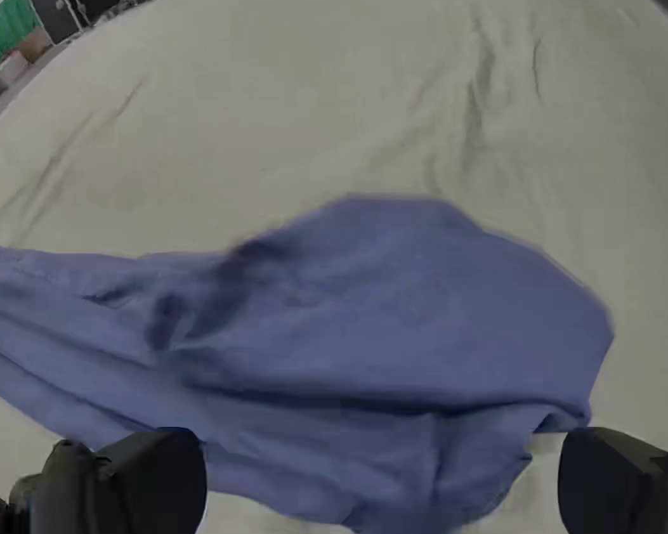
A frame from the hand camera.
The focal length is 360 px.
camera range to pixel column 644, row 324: 16.0 cm
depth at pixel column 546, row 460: 14.6 cm
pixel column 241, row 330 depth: 21.4 cm
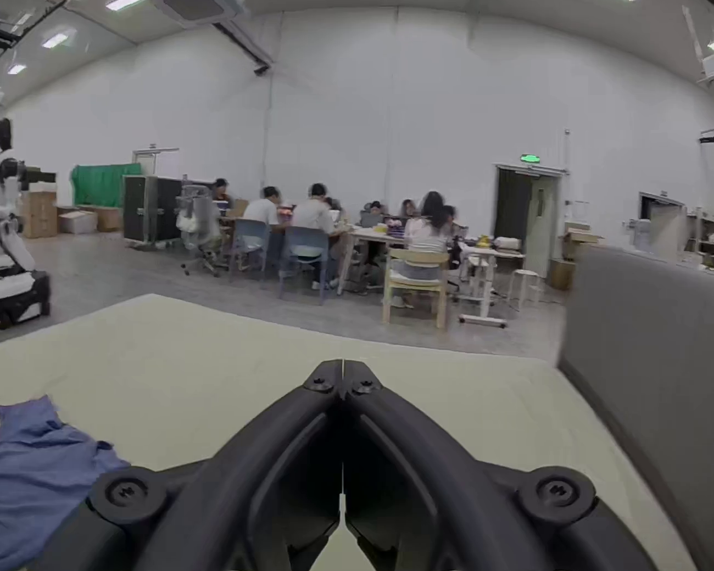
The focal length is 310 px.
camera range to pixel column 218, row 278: 370.3 cm
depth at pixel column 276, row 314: 282.4 cm
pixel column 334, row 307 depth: 326.2 cm
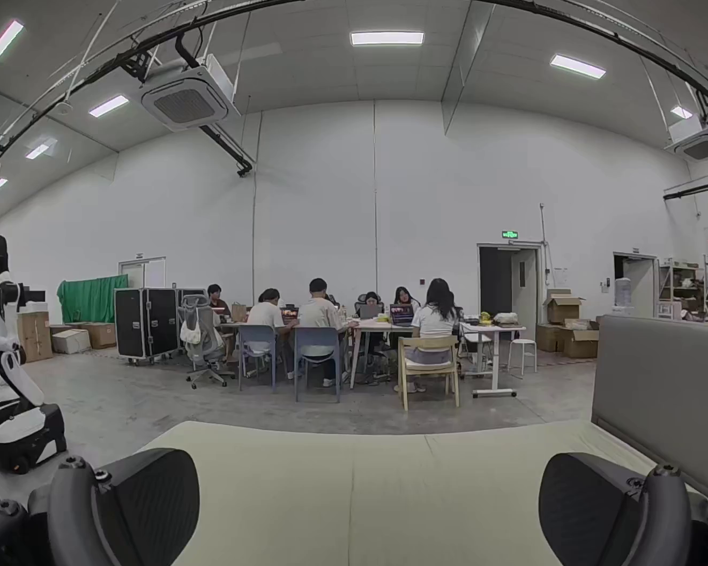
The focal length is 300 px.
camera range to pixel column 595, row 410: 102.6 cm
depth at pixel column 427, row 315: 274.6 cm
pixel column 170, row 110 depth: 281.8 cm
